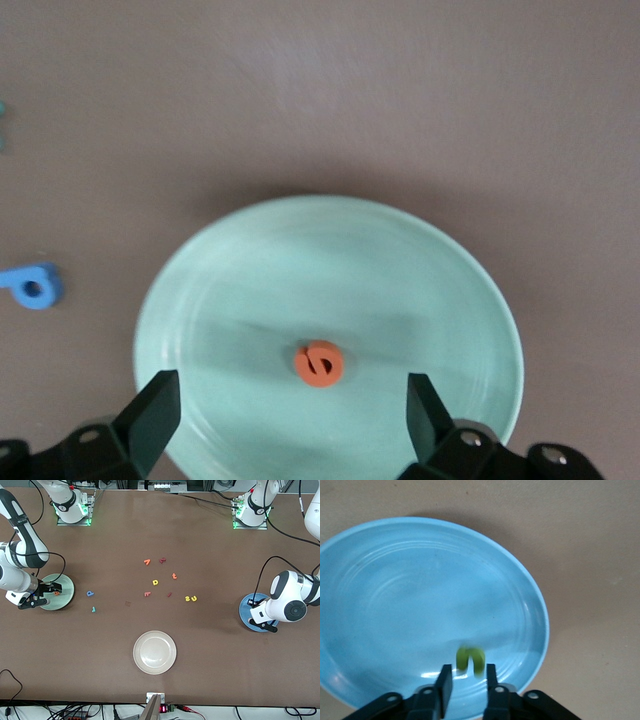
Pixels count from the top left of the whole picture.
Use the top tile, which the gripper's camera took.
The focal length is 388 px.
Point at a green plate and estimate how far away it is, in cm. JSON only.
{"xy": [400, 260], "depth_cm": 19.7}
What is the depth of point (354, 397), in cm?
22.4
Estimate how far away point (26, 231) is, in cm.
21.6
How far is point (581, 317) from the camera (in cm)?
20.5
